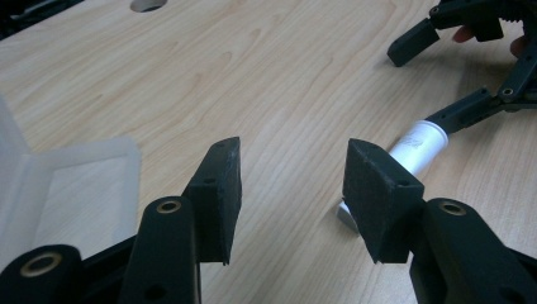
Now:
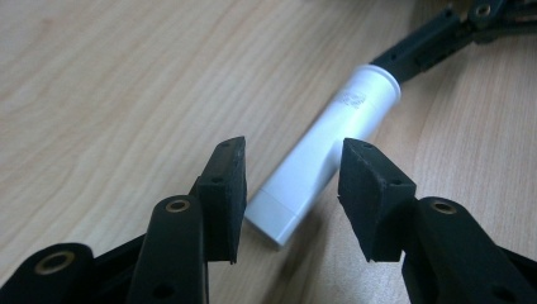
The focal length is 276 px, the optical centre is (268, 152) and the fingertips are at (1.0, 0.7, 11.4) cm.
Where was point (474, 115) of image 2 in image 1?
[507, 161]
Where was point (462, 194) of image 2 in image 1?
[494, 215]
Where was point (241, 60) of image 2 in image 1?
[330, 109]
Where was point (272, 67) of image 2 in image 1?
[353, 116]
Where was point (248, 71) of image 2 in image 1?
[336, 117]
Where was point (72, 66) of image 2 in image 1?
[217, 105]
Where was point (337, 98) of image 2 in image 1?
[401, 141]
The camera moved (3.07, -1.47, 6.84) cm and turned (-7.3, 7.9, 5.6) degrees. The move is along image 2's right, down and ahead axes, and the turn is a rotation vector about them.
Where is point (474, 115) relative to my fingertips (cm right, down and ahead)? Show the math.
Match in image 1: (507, 161)
Lens distortion: small
Corrected for the turn = (507, 161) rotated by (7.3, -7.9, -5.6) degrees = (447, 107)
Shift in x = 447 − 474 = -27 px
Pixels from centre = 447 − 268 = 179 px
Depth = (focal length × move right − pixels from centre × move ahead) ÷ shift = (276 × 3.07 − 179 × 6.84) ÷ (-27) = (847.32 − 1224.36) ÷ (-27) = -377.04 ÷ (-27) = 14.0 cm
Right of the camera = (x − centre x) × depth ÷ focal length = (474 − 268) × 14.0 ÷ 276 = 10.4 cm
Down from the camera = (y − centre y) × depth ÷ focal length = (115 − 152) × 14.0 ÷ 276 = -1.9 cm
Offset = (right, down, depth) − fingertips = (10.4, -1.9, 14.0) − (1.0, 0.7, 11.4) = (9.4, -2.6, 2.6) cm
Would the fingertips close on that exact spot? no
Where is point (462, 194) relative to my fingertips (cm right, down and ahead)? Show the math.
Match in image 1: (494, 215)
Lens distortion: small
Corrected for the turn = (494, 215) rotated by (7.3, -7.9, -5.6) degrees = (437, 157)
Shift in y = 157 − 194 = -37 px
Pixels from centre = 157 − 152 = 5 px
Depth = (focal length × move down − pixels from centre × move ahead) ÷ shift = (276 × (-1.47) − 5 × 6.84) ÷ (-37) = (-405.72 − 34.2) ÷ (-37) = -439.92 ÷ (-37) = 11.9 cm
Right of the camera = (x − centre x) × depth ÷ focal length = (462 − 268) × 11.9 ÷ 276 = 8.4 cm
Down from the camera = (y − centre y) × depth ÷ focal length = (194 − 152) × 11.9 ÷ 276 = 1.8 cm
Offset = (right, down, depth) − fingertips = (8.4, 1.8, 11.9) − (1.0, 0.7, 11.4) = (7.4, 1.1, 0.5) cm
Would the fingertips close on that exact spot? no
